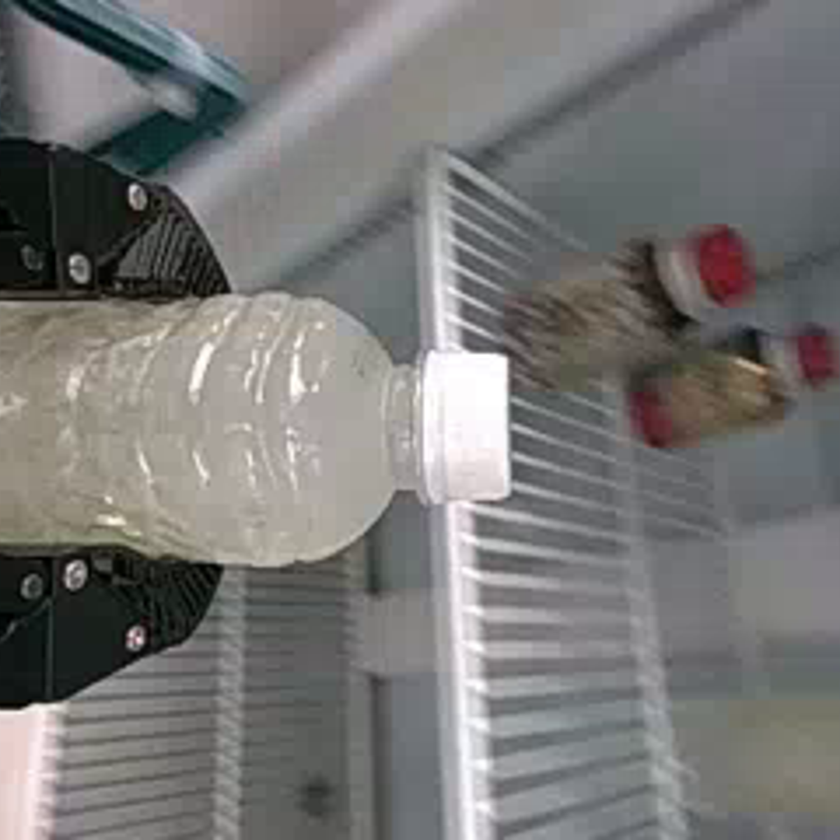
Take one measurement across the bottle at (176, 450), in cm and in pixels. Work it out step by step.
Actual size ≈ 4.9 cm
Edges: (176, 302), (176, 554)
Size in pixels = 554 − 302 = 252 px
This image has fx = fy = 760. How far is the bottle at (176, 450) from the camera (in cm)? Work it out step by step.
Distance from the camera = focal length × actual size / size in pixels = 760 × 4.9 / 252 = 14.8 cm
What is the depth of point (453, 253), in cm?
44.1
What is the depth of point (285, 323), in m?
0.150
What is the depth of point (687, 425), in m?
0.502
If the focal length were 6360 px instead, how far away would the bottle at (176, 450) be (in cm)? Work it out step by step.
Distance from the camera = focal length × actual size / size in pixels = 6360 × 4.9 / 252 = 123.7 cm
